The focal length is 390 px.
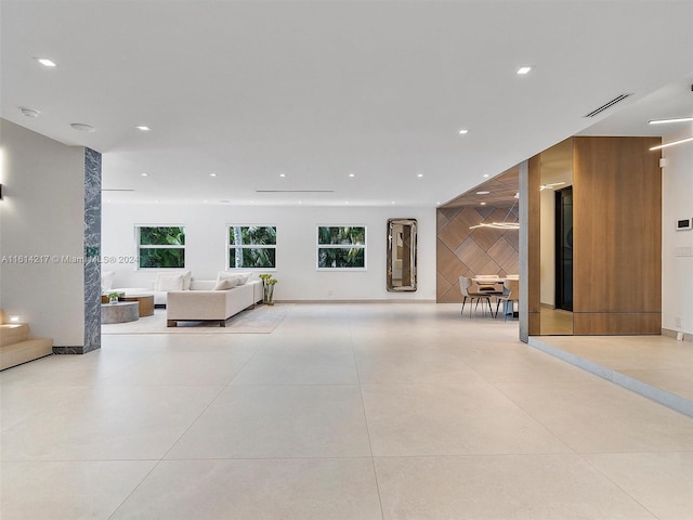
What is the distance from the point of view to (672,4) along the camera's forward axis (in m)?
2.16

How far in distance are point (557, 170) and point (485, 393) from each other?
434 centimetres

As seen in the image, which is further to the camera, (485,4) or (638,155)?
(638,155)

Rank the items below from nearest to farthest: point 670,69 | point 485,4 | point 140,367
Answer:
point 485,4, point 670,69, point 140,367

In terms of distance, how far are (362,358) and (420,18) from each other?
373 centimetres

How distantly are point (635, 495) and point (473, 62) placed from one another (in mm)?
2838

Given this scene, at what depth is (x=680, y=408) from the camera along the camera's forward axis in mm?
3158

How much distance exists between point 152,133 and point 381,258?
24.8ft

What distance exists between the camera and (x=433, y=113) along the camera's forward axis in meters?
3.83

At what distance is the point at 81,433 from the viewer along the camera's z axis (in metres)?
2.76

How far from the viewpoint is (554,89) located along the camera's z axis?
326 centimetres

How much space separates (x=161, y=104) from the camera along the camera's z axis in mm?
3635

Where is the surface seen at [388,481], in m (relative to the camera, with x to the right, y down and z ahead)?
(0.23, 1.23, 2.15)

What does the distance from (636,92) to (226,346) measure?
5516mm

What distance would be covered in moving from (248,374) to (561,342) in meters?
4.14

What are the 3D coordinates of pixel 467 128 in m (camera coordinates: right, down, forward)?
(1.33, -1.45, 4.28)

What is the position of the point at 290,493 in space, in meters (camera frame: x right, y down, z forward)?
(-0.29, 1.23, 2.04)

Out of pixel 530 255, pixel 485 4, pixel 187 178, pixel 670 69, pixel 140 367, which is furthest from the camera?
pixel 187 178

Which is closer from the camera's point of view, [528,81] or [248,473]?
[248,473]

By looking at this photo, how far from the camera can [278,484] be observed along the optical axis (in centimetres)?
212

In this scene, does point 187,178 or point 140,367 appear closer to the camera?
point 140,367

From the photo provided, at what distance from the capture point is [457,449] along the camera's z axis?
8.24ft

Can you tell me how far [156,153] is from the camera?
17.9 ft
